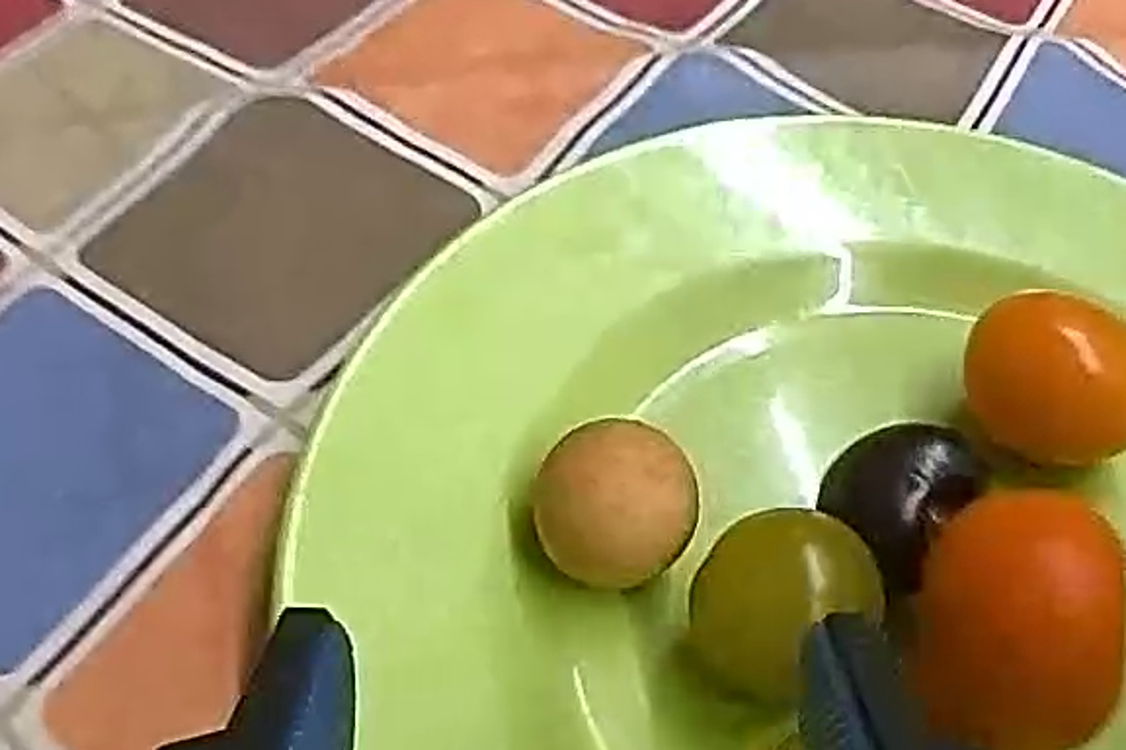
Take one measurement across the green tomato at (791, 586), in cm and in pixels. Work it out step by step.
True size ≈ 2.9 cm
Endpoints: (708, 672), (847, 530)
Size in pixels = √((847 - 708)² + (672 - 530)²) = 199 px
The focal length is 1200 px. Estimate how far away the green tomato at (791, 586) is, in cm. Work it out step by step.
Distance = focal length × true size / size in pixels = 1200 × 2.9 / 199 = 17.5 cm
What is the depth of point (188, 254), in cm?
24.8
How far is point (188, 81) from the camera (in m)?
0.291
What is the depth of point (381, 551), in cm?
18.0
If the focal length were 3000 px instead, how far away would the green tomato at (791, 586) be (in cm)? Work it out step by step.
Distance = focal length × true size / size in pixels = 3000 × 2.9 / 199 = 43.7 cm
